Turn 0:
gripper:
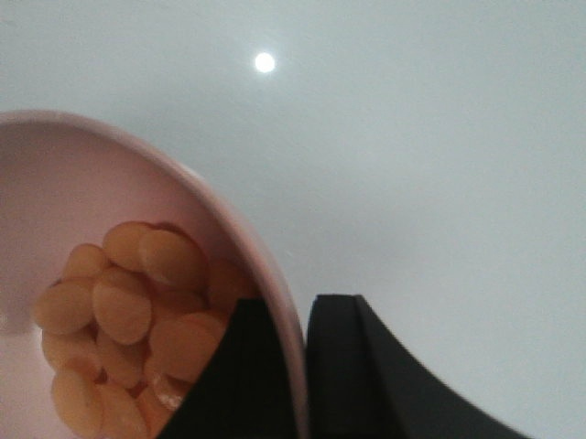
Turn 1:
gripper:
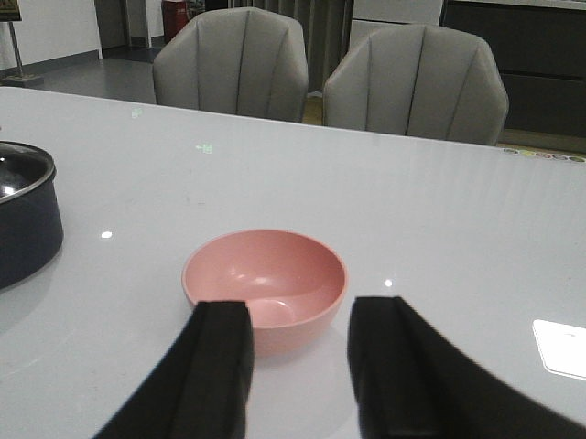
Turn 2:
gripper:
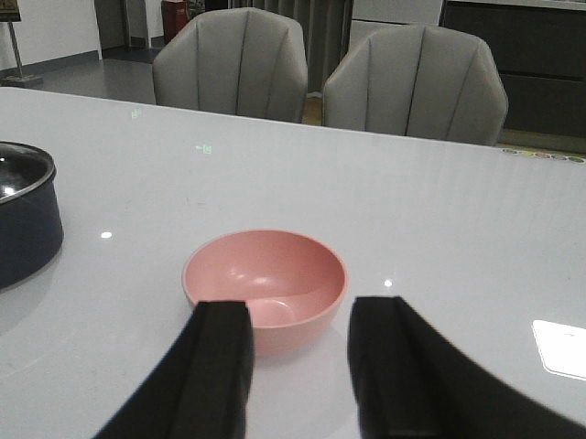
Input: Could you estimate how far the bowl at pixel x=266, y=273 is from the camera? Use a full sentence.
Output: In this image, the depth of the bowl at pixel x=266, y=273 is roughly 43.0 cm.
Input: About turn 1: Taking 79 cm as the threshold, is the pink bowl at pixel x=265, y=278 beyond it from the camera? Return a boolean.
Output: False
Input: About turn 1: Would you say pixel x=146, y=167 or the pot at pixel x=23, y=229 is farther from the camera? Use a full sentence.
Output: Of pixel x=146, y=167 and the pot at pixel x=23, y=229, the one with the larger depth is pixel x=146, y=167.
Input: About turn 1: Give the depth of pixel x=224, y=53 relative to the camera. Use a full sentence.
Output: Pixel x=224, y=53 lies at roughly 140.4 cm from the camera.
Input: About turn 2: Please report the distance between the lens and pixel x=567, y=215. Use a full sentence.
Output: From where the picture was taken, pixel x=567, y=215 is about 61.9 cm away.
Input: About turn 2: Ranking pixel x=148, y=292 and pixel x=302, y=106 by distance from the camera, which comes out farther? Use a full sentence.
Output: As for pixel x=148, y=292 and pixel x=302, y=106, the farther away is pixel x=302, y=106.
